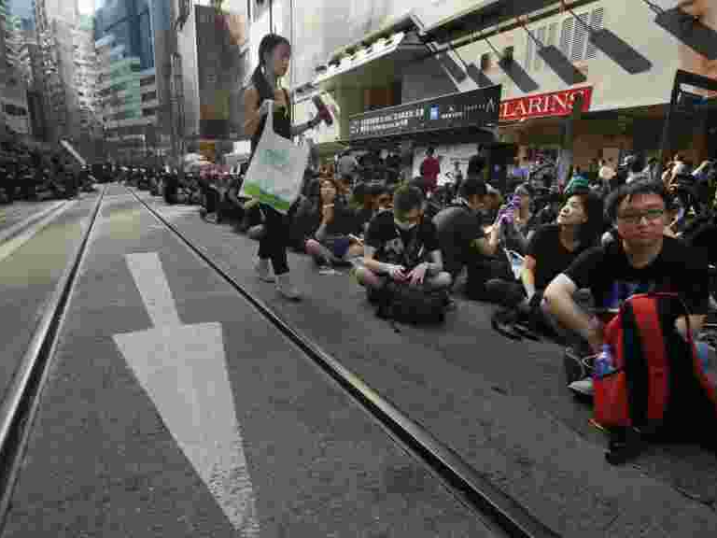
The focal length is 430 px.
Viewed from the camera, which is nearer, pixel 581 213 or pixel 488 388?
pixel 488 388

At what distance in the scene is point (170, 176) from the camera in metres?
15.9

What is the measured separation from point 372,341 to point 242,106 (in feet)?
9.19

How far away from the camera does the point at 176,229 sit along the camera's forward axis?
9.29m

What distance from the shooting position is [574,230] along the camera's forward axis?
3.55 meters

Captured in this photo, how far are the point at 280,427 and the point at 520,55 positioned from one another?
17.3m

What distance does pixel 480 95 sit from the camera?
531 inches

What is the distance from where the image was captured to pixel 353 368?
114 inches

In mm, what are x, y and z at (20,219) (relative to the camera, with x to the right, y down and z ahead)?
(-9534, -1386, 12142)

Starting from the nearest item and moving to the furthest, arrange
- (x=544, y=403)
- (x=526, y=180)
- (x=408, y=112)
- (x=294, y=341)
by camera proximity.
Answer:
(x=544, y=403) → (x=294, y=341) → (x=526, y=180) → (x=408, y=112)

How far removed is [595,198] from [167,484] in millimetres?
3506

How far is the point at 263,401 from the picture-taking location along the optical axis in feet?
8.16

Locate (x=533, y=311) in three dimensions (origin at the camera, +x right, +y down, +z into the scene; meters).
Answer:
(1.46, 0.35, 3.52)

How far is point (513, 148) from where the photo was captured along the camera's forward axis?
915 cm

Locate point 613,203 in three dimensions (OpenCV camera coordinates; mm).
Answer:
(1465, -378, 2419)

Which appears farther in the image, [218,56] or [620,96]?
[218,56]

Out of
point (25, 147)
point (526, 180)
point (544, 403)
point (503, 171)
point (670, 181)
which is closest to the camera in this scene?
point (544, 403)

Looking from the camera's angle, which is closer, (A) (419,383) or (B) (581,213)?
(A) (419,383)

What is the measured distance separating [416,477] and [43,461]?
1677 millimetres

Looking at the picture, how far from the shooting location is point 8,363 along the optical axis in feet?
9.72

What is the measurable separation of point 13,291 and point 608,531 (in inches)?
227

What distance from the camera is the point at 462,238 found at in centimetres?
464

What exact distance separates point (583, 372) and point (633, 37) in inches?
535
